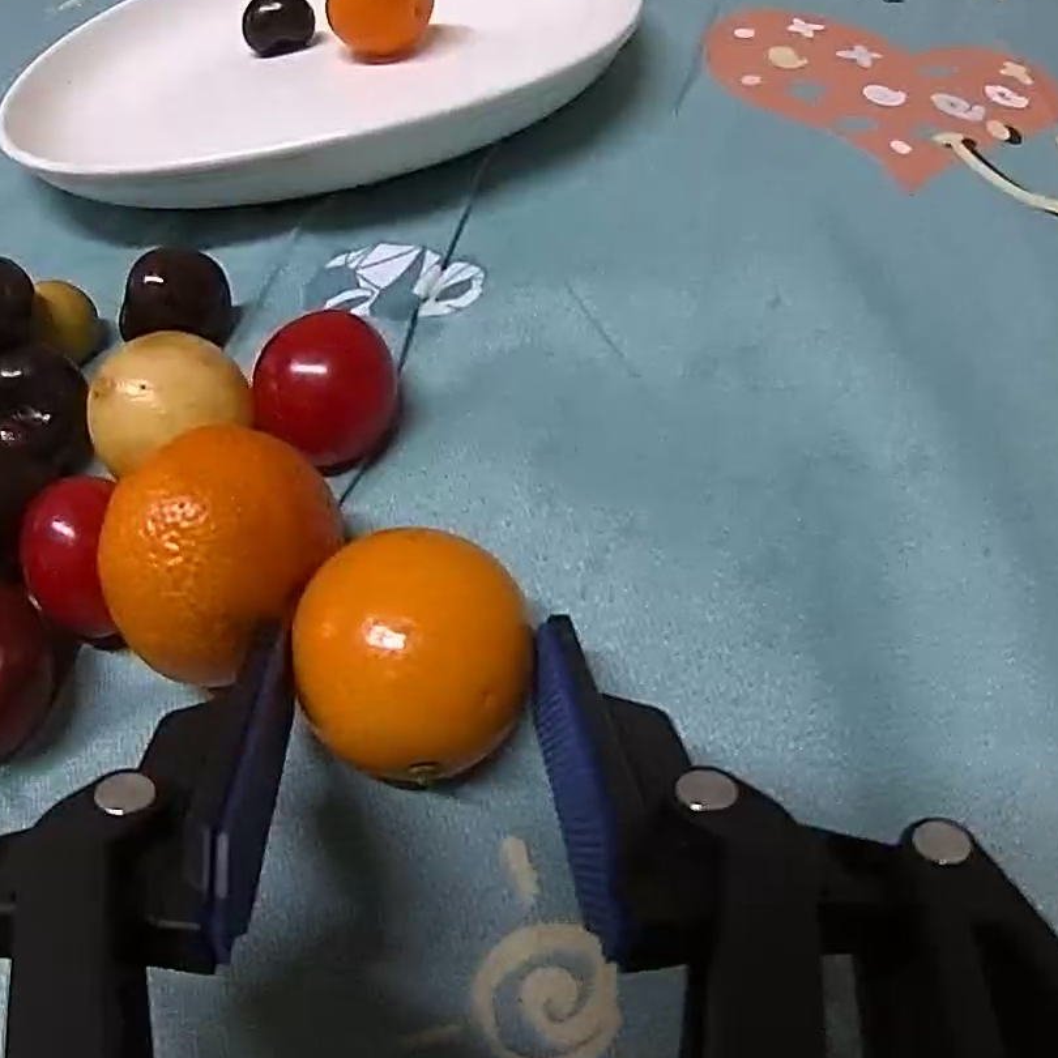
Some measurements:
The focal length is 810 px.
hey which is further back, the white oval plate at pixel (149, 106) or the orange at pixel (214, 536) Looks like the white oval plate.
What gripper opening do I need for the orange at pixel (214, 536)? That'd be about 0.041 m.
